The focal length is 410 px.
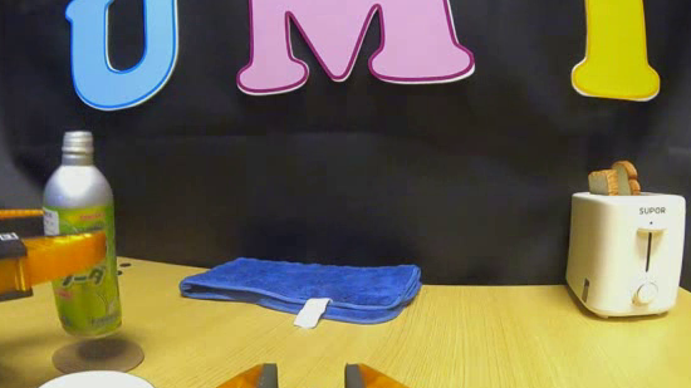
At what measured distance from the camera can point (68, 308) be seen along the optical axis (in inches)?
11.50

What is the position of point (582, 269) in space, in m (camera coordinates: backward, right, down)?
(-0.459, 0.315, 0.111)

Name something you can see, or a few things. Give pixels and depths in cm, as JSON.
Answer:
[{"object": "white toaster", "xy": [625, 249], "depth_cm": 36.9}, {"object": "bottle", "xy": [88, 309], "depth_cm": 29.8}, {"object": "folded blue towel", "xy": [304, 288], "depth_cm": 60.0}, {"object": "wooden table", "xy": [571, 387], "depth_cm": 26.7}]

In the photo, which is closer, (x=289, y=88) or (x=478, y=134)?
(x=478, y=134)

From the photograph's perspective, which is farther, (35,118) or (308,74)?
(35,118)

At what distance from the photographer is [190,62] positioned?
684mm

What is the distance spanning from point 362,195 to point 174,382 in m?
0.433

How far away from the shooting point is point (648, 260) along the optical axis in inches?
13.94

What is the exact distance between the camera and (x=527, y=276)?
592 millimetres

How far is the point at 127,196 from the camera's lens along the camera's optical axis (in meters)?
0.796

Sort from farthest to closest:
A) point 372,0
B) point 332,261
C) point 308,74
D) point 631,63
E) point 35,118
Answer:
point 35,118, point 332,261, point 308,74, point 372,0, point 631,63

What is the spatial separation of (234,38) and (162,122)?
24.0cm

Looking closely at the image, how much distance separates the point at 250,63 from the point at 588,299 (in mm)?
655

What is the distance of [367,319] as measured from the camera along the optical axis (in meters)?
0.496

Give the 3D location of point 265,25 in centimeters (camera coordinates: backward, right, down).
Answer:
(-62.6, -13.1, -32.8)

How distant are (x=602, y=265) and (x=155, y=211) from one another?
0.806 meters

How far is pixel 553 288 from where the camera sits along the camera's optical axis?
55.7 centimetres

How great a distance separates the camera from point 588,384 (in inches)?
10.35
